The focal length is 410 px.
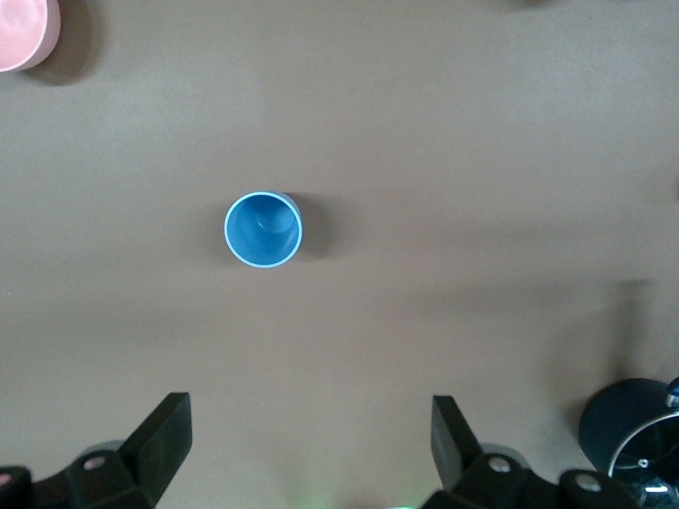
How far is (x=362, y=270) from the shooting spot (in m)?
0.539

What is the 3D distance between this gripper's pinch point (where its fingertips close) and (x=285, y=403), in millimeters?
460

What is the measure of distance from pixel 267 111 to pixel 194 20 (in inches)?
5.01

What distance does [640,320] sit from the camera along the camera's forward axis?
556mm

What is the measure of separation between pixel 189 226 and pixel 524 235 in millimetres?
430

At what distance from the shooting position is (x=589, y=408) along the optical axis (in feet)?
1.906

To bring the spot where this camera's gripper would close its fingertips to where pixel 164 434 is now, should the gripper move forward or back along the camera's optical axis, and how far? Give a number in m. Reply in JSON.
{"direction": "back", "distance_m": 0.036}

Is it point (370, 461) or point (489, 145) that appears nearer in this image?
point (489, 145)

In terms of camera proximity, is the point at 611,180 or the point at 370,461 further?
the point at 370,461

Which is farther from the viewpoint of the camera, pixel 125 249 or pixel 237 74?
pixel 125 249

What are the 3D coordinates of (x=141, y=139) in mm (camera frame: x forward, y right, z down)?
(497, -245, -142)

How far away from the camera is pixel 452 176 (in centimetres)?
50.7

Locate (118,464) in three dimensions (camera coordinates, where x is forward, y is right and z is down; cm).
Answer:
(10.8, -5.9, 5.5)

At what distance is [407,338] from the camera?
1.852 ft

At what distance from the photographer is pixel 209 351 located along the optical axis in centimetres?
57.1

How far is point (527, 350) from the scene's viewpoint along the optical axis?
22.37 inches

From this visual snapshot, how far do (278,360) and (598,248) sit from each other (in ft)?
1.485

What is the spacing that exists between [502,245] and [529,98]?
0.180m

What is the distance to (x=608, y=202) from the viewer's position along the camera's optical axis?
51.4cm

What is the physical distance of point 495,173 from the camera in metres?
0.506

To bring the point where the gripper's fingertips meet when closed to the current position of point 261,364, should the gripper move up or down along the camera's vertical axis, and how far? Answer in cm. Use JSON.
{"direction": "down", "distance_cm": 9.2}

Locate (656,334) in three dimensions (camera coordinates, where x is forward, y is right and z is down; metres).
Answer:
(0.561, 0.433, 0.108)

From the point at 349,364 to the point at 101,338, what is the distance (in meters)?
0.348

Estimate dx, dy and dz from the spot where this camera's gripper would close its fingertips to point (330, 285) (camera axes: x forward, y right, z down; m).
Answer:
(0.381, -0.005, -0.021)

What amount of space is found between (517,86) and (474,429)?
47.3 centimetres
